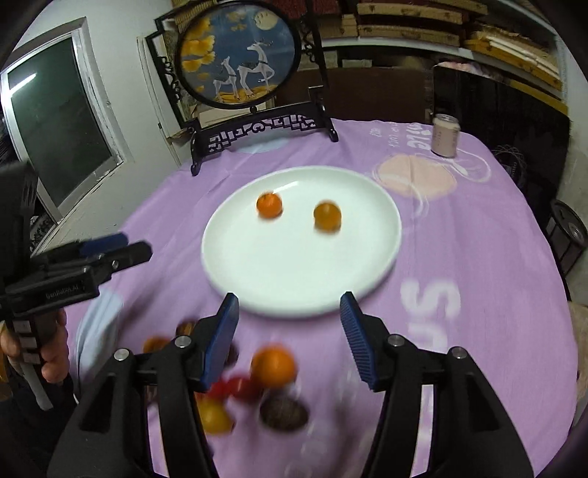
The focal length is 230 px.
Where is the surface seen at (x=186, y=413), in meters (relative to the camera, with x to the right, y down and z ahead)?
(-0.029, 0.047, 0.043)

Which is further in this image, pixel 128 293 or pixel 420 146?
pixel 420 146

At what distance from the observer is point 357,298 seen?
0.195 meters

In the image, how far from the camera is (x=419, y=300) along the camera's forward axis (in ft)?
0.673

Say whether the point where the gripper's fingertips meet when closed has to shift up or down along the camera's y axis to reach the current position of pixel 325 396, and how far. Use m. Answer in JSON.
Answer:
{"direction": "down", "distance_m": 0.101}

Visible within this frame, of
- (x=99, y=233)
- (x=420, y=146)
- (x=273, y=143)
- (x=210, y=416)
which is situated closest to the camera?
(x=210, y=416)

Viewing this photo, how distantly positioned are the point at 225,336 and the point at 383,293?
7.27 inches

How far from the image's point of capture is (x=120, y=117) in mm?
893

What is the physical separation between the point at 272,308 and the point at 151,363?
5.59 inches

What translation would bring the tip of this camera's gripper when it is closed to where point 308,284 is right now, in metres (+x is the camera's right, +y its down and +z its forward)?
(0.018, 0.012, 0.115)

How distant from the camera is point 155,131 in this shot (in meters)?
1.154

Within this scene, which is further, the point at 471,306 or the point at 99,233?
the point at 99,233

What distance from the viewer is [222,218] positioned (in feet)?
1.057

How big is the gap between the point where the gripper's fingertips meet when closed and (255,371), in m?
0.086

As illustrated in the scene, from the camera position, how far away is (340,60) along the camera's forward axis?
907 mm

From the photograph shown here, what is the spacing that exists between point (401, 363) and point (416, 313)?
0.548ft

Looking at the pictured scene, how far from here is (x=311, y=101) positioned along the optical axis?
0.507 meters

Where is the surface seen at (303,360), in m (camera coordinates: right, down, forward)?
(0.012, 0.113, 0.191)

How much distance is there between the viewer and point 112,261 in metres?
0.126

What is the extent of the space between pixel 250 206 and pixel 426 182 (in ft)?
0.994

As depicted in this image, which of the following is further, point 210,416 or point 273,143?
point 273,143

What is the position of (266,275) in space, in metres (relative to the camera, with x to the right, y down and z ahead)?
(-0.028, 0.042, 0.262)

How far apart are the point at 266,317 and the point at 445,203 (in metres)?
0.307

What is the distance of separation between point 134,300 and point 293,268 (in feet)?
0.791

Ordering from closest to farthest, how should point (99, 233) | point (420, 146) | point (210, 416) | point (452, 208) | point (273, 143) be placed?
point (210, 416), point (452, 208), point (420, 146), point (273, 143), point (99, 233)

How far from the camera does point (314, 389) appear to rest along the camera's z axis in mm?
169

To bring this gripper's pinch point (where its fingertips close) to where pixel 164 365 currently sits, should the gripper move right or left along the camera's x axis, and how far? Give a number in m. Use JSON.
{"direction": "left", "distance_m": 0.044}
